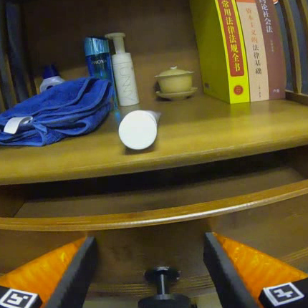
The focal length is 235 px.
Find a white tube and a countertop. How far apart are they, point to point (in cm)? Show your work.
White tube: pixel (139, 128), depth ≈ 23.3 cm
Countertop: pixel (228, 135), depth ≈ 25.2 cm
Difference in the image plane ≈ 9.9 cm
Depth difference = 25.2 - 23.3 = 1.9 cm
Distance = √(difference in the image plane² + depth difference²) = √(9.9² + 1.9²) = 10.1 cm
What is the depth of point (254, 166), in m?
0.402
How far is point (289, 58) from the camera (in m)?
0.365
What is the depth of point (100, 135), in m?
0.315
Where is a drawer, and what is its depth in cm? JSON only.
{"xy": [171, 217], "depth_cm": 13.7}
